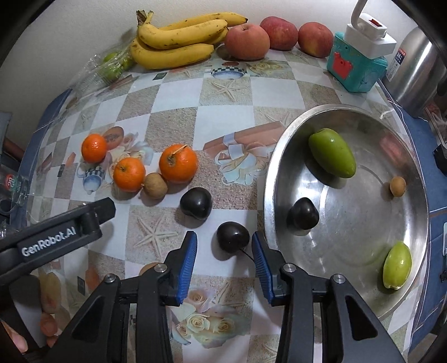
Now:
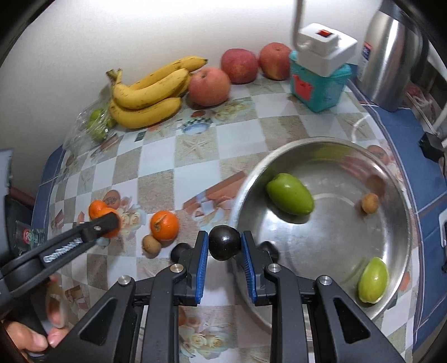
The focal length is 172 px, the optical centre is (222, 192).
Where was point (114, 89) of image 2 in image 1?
[141, 28]
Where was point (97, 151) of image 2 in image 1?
[105, 91]
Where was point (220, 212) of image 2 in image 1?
[251, 159]
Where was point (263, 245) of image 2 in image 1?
[301, 202]
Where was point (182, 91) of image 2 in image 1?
[217, 41]
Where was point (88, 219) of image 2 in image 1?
[79, 159]
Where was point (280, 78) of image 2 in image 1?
[317, 55]
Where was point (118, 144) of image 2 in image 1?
[131, 83]
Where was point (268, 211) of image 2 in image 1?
[305, 167]
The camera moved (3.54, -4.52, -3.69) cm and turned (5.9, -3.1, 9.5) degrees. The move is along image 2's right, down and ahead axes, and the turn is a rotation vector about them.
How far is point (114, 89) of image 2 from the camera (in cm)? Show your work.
Same point in image 1: (141, 28)
Lens distortion: too large to triangulate
Estimated depth ~ 25.1 cm
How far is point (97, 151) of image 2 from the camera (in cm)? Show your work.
Same point in image 1: (105, 91)
Lens distortion: too large to triangulate
Estimated depth ~ 31.4 cm
